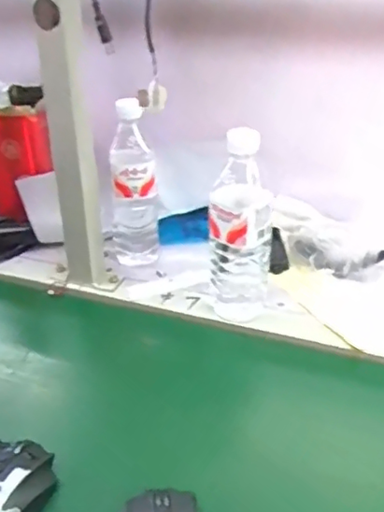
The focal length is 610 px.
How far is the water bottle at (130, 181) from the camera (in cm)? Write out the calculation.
Endpoints: (129, 97), (137, 266)
Physical size ≈ 22.9 cm
Size in the image = sqrt((137 - 129)^2 + (266 - 97)^2) = 169 px
Distance from the camera = focal length * physical size / size in the image = 610 * 22.9 / 169 = 82.7 cm
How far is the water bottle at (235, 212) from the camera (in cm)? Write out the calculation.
Endpoints: (239, 126), (239, 321)
Physical size ≈ 22.6 cm
Size in the image = 321 - 126 = 195 px
Distance from the camera = focal length * physical size / size in the image = 610 * 22.6 / 195 = 70.7 cm
